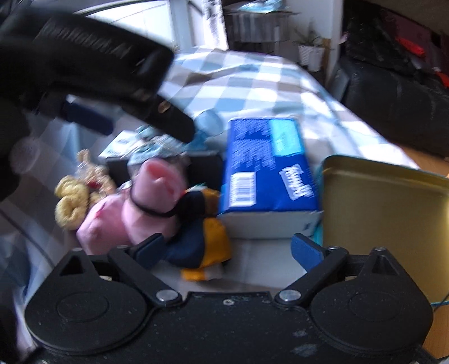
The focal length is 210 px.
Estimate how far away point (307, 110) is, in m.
0.374
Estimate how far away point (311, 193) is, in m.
0.189
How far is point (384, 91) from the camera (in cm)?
69.1
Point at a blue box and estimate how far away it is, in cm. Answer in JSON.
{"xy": [268, 191], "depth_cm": 19.4}
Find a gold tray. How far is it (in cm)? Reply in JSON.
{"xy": [375, 203], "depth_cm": 23.7}
